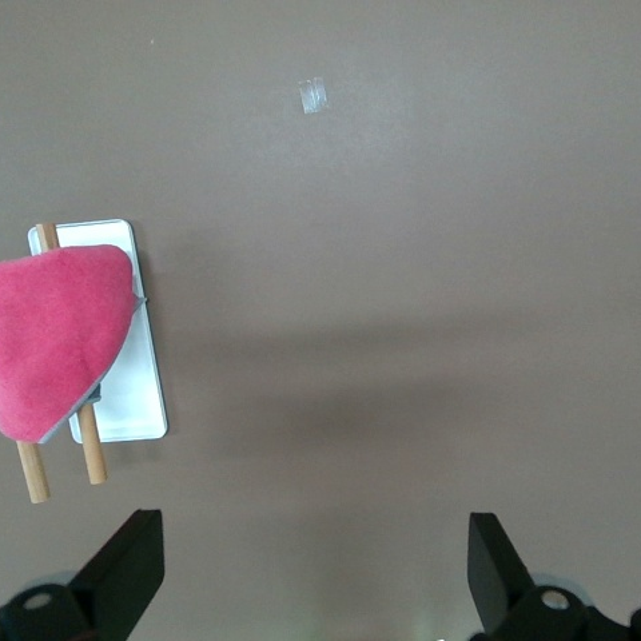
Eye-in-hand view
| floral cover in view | No |
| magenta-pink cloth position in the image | (47,335) |
